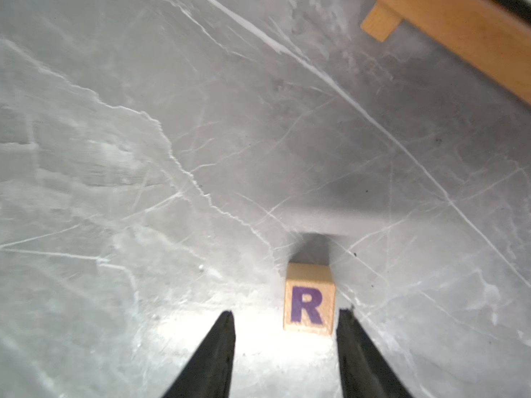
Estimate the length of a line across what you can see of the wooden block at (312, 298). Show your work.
Physical size ≈ 2.9 cm
Opposite edges: (285, 297), (334, 300)
Size in pixels = √((334 - 285)² + (300 - 297)²) = 49 px
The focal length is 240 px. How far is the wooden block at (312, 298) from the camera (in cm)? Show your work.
Depth = focal length · physical size / size in pixels = 240 · 2.9 / 49 = 14.2 cm
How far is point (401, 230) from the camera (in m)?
0.166
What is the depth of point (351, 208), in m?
0.168
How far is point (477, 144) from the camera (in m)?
0.162
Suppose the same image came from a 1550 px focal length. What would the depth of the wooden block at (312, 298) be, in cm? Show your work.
Depth = focal length · physical size / size in pixels = 1550 · 2.9 / 49 = 91.7 cm
